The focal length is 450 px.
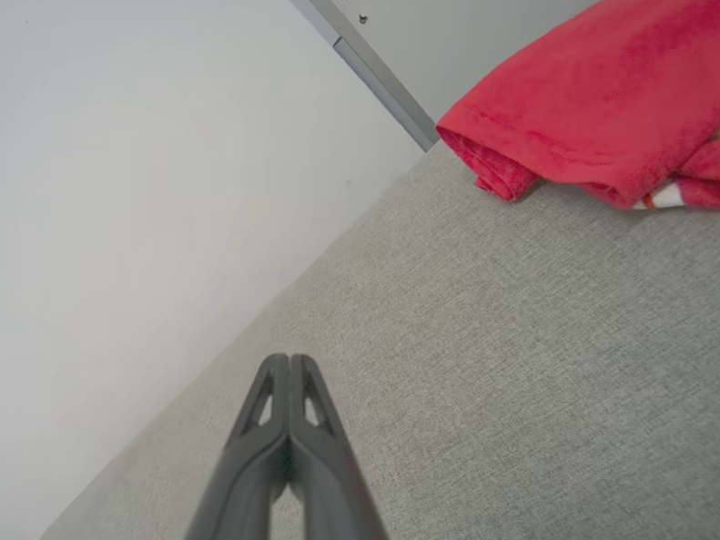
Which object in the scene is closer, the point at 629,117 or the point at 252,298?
the point at 629,117

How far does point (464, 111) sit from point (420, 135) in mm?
355

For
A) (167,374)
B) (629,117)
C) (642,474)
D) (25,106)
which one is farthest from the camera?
(167,374)

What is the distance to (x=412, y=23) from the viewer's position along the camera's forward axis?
580 mm

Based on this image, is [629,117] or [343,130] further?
[343,130]

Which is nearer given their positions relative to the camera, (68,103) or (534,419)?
(534,419)

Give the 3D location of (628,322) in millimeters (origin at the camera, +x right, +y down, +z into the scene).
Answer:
(101, 21, 186)

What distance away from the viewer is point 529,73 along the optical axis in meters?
0.26

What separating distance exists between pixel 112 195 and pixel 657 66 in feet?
1.77

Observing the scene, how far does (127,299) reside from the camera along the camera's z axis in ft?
1.88

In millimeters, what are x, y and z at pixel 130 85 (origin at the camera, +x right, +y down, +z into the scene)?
(-261, -213, 483)

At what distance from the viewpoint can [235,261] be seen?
24.03 inches

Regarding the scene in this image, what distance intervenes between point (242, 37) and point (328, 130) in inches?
5.82

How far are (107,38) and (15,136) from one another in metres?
0.16

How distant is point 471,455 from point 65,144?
1.763ft

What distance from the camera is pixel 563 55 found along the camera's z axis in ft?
0.83

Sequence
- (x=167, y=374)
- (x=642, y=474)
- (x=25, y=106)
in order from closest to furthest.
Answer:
(x=642, y=474), (x=25, y=106), (x=167, y=374)

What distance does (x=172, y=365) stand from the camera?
1.995 ft

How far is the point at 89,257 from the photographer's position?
1.783ft

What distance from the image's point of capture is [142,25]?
0.46 metres

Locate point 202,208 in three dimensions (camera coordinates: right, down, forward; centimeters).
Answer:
(-20.8, -8.2, 57.2)

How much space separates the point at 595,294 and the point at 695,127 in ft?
0.24

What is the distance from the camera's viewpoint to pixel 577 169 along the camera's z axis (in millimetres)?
224
